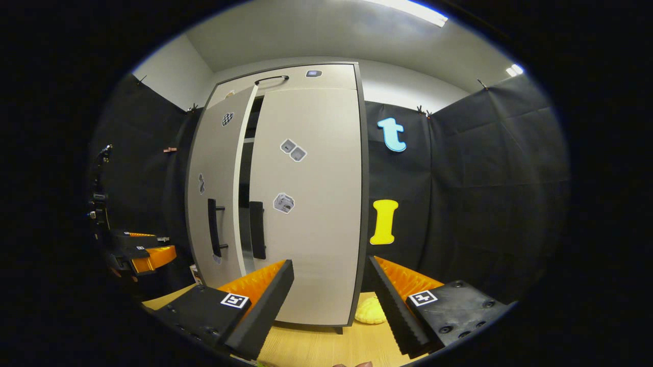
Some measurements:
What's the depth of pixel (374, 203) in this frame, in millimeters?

954 millimeters.

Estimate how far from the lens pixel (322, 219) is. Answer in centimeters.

33.6 centimeters.

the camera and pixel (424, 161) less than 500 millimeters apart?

No.

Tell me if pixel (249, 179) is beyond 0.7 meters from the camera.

No.

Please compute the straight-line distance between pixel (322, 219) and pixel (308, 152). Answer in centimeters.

16.5 centimeters.

